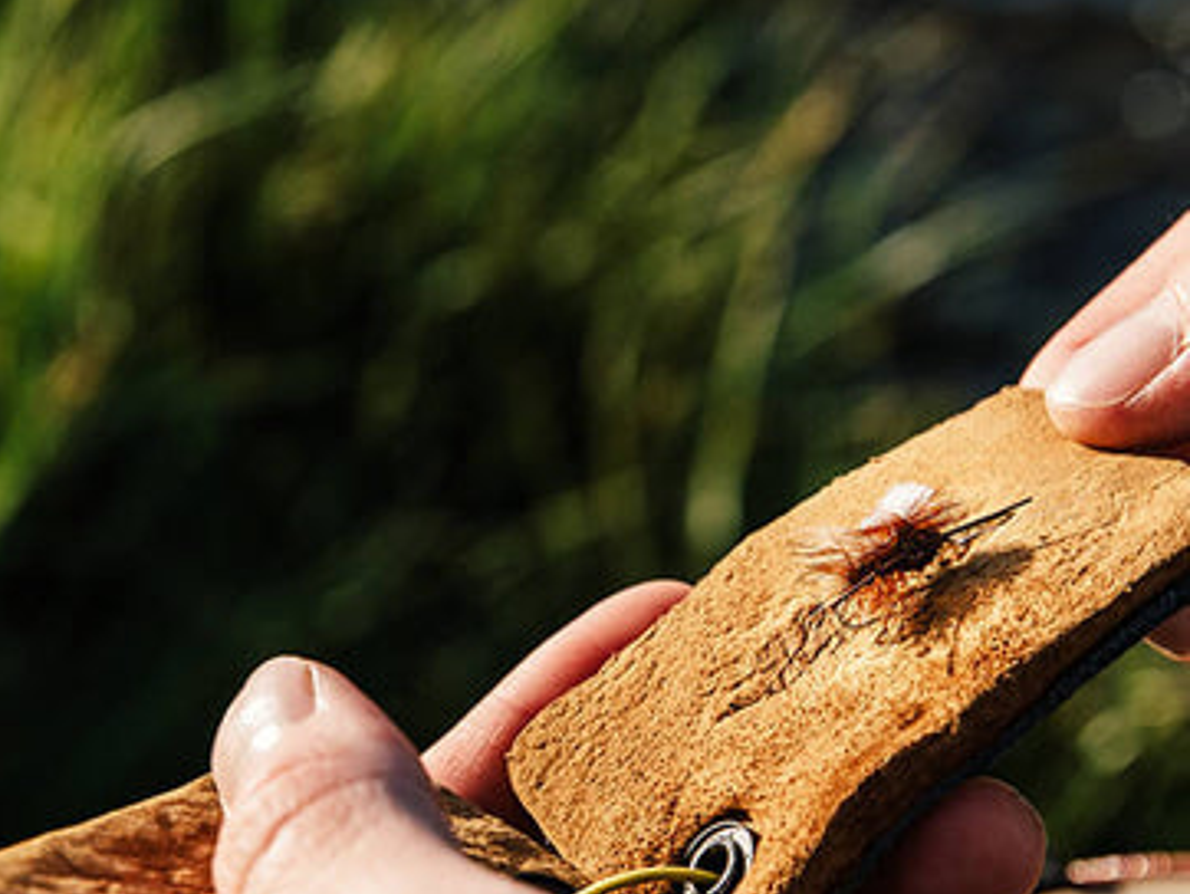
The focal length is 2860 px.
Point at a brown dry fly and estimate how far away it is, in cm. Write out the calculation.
Position in the image: (882, 566)
Edges: (780, 645), (1027, 497)
Span in the image = √((1027 − 780)² + (645 − 497)²) = 288 px
Real span ≈ 2.8 cm
Depth = focal length × real span / span in the image = 2860 × 2.8 / 288 = 27.8 cm
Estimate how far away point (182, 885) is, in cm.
24.7
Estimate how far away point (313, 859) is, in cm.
23.2
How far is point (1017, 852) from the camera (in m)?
0.283
